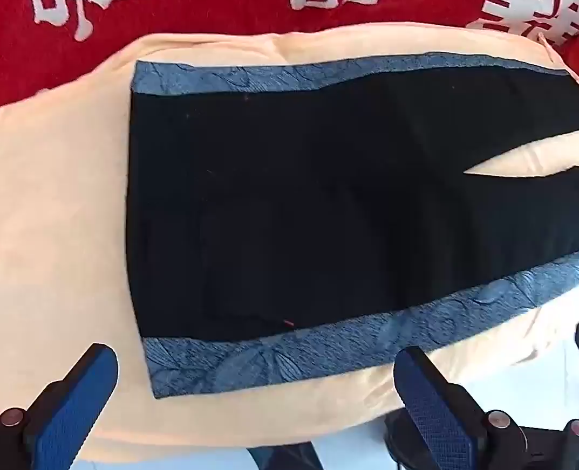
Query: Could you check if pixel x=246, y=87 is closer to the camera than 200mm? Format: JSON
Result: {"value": false}
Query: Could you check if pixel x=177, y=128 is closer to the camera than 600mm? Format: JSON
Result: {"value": true}
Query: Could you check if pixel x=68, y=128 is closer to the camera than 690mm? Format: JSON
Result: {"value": true}
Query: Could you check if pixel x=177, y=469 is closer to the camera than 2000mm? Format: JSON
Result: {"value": true}
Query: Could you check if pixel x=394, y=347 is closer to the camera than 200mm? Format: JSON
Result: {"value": false}
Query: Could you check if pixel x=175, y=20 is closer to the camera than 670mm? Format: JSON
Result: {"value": true}
